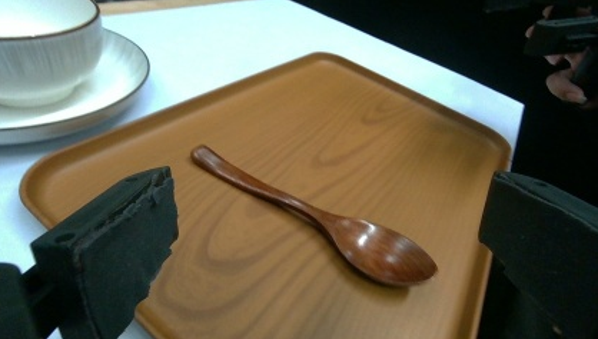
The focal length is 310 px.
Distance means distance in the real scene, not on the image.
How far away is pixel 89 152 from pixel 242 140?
11.0 cm

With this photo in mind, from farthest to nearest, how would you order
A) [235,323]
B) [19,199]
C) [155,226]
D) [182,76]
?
[182,76] → [19,199] → [235,323] → [155,226]

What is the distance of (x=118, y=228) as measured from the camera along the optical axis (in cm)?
6.2

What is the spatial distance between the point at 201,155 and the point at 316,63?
24.9 cm

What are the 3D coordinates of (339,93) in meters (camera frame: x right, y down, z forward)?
(0.048, -0.090, 0.369)

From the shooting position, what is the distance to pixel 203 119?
274 mm

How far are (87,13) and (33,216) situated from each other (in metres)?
0.161

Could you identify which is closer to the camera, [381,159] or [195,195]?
[195,195]

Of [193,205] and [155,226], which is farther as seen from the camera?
[193,205]

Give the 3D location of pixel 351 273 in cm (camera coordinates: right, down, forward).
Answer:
(3.2, 6.5, 19.2)

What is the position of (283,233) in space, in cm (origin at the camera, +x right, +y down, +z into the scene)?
(-1.0, 4.2, 20.3)

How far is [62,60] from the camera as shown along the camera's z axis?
0.205 m

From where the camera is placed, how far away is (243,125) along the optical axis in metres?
0.281

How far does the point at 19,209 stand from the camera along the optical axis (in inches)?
6.99

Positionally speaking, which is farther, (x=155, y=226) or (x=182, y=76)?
(x=182, y=76)

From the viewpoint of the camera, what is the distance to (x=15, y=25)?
0.241 meters

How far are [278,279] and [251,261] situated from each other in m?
0.019

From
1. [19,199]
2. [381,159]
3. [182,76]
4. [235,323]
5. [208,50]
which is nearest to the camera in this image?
[235,323]

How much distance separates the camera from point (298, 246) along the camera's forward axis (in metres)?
0.198

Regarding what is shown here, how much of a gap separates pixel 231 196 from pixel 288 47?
30.3 cm

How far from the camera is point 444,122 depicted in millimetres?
374

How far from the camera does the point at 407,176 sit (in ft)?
0.912

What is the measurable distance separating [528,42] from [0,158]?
38.4 cm
